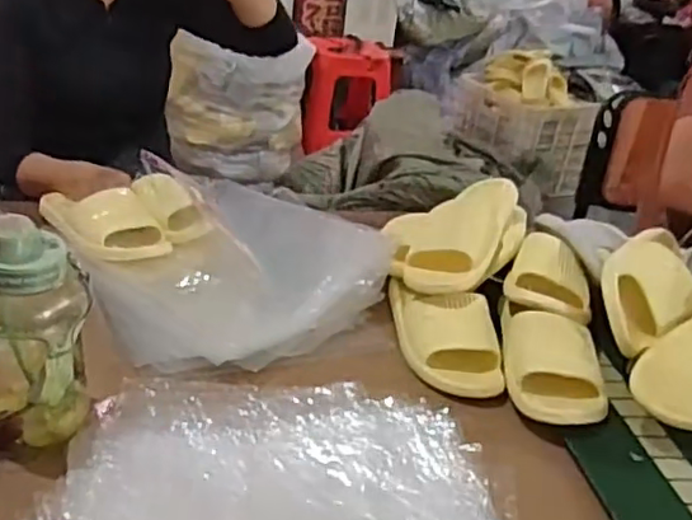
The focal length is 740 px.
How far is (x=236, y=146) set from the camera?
2.687 meters

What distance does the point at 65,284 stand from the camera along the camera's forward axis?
656mm

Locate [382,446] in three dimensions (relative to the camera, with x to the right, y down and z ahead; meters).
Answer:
(0.034, 0.172, 0.684)

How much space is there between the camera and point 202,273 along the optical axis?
2.908 feet

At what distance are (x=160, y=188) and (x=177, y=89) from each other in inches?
68.73

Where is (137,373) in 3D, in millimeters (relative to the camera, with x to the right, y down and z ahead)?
(-225, 122, 786)

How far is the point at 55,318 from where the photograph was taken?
24.50 inches

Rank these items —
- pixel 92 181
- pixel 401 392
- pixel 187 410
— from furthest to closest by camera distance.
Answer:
1. pixel 92 181
2. pixel 401 392
3. pixel 187 410

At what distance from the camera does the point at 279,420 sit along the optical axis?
718 mm

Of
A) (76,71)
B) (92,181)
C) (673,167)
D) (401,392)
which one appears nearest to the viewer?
(401,392)

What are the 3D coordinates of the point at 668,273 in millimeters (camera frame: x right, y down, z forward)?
(374, 16, 888)

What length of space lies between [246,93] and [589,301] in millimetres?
1917

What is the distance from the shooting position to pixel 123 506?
1.918 ft

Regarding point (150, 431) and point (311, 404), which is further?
point (311, 404)

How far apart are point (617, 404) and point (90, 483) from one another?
0.568 meters

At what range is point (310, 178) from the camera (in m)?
1.597

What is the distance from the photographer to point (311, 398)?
775 mm

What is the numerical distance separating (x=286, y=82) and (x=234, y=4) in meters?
1.507

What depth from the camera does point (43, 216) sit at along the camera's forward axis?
1.016 metres

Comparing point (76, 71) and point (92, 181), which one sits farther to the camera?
point (76, 71)

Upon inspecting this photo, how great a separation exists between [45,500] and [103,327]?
29.4 centimetres

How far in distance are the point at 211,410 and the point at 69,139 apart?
0.666 m

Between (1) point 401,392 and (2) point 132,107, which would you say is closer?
(1) point 401,392
